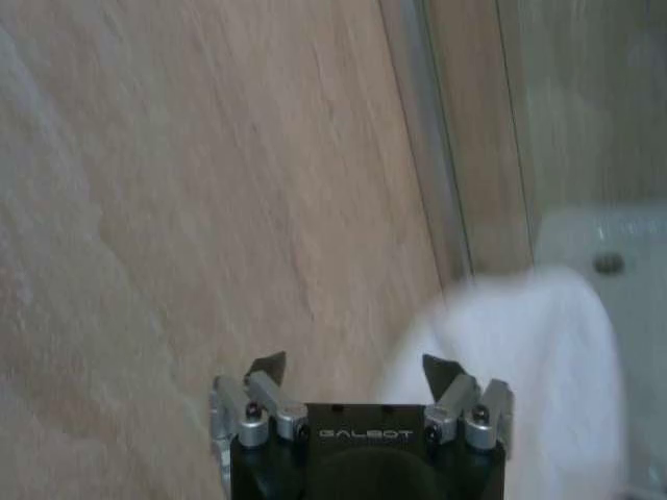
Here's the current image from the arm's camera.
Comparing pixel [53, 41] and pixel [532, 161], the more distant object is pixel [532, 161].
The range from the camera to pixel [162, 125] is 21 cm.
Along the camera's viewing axis, pixel [285, 79] is 28 cm out.
A string stretched from pixel [532, 161] to pixel [383, 334] would measure 25 cm.
The estimated depth of pixel [454, 83] from the camera is 43 cm.
